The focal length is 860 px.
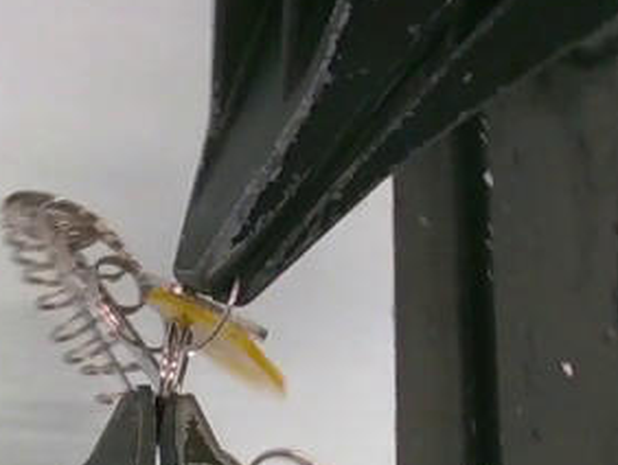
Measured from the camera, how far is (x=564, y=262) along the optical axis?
0.397 meters

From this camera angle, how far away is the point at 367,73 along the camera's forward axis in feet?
0.404

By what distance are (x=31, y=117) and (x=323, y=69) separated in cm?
28.8

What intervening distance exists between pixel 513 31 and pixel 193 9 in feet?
1.047

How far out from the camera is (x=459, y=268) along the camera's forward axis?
1.304 feet

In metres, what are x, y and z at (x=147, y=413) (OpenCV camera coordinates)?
(-0.025, 0.028, 0.130)

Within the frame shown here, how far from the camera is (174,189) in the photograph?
380mm

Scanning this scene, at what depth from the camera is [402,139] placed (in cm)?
12.9

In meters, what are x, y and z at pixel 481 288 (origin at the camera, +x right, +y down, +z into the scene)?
(0.074, 0.025, 0.392)

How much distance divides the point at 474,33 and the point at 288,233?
0.041 meters

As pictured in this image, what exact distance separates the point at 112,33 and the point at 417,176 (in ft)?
0.514

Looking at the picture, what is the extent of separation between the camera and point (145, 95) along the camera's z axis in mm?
394

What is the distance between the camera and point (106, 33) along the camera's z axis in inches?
15.83

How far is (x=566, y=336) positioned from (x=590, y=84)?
0.125 metres

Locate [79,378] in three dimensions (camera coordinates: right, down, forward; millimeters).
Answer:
(-94, 60, 340)

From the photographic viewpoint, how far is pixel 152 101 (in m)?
0.394

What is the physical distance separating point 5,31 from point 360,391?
0.231 metres

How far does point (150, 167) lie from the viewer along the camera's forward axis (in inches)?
15.02
